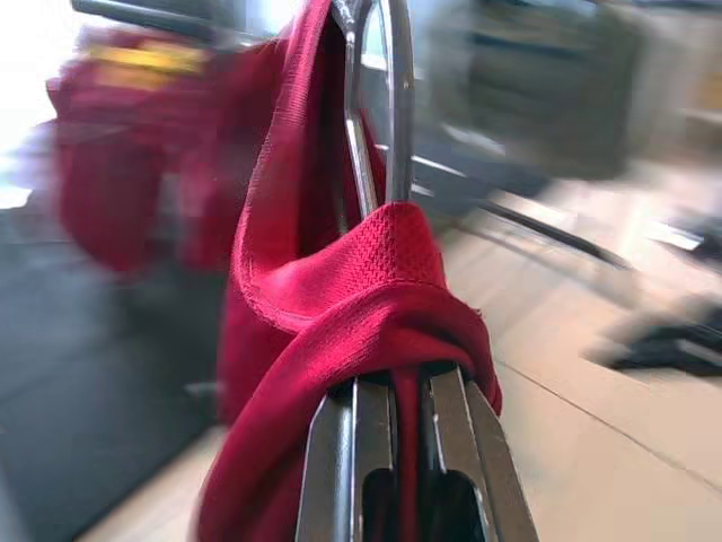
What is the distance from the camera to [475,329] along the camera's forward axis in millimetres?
82

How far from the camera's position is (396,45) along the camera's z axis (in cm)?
10.5

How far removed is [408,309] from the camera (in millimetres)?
76

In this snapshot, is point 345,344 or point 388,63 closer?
point 345,344

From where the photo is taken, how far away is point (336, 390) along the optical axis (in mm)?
76

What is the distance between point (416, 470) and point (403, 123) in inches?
2.72

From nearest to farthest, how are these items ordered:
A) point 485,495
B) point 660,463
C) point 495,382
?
point 485,495
point 495,382
point 660,463

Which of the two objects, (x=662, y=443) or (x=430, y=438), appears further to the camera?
(x=662, y=443)

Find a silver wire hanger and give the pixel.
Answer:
[401, 127]

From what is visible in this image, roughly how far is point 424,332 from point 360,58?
9.7 centimetres

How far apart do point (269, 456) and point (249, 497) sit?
1.5 cm

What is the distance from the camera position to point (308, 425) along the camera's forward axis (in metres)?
0.080

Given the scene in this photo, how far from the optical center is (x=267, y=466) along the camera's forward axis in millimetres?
93

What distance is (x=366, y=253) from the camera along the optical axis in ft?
0.284

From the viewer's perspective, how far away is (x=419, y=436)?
0.072m

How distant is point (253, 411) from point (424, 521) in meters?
0.040

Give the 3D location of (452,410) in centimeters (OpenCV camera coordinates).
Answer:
(1.3, 2.2, 7.1)

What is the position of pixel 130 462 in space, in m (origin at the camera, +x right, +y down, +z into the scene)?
(-0.453, 0.372, 0.880)
